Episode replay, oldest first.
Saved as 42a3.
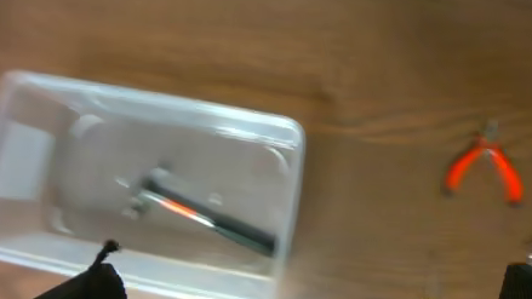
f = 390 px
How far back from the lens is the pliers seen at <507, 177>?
17 inches.

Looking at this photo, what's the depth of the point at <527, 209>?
17 inches.

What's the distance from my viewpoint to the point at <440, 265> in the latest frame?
17 inches.

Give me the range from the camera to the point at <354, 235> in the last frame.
18 inches.

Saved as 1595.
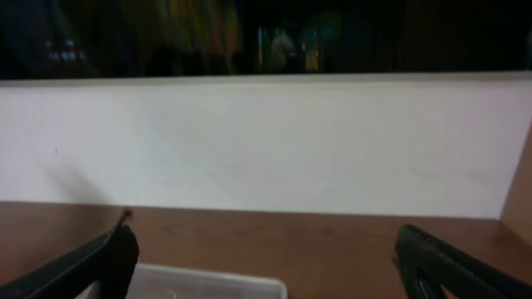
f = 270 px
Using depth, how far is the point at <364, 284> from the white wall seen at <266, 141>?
15 inches.

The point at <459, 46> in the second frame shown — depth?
24 inches.

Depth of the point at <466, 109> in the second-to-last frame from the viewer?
18 inches.

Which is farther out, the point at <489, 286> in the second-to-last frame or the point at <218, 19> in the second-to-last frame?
The point at <218, 19> in the second-to-last frame.

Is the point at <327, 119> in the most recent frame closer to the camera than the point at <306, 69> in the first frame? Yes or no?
No.

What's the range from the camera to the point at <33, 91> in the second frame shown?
29 inches.

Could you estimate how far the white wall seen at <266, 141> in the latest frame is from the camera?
28 inches.

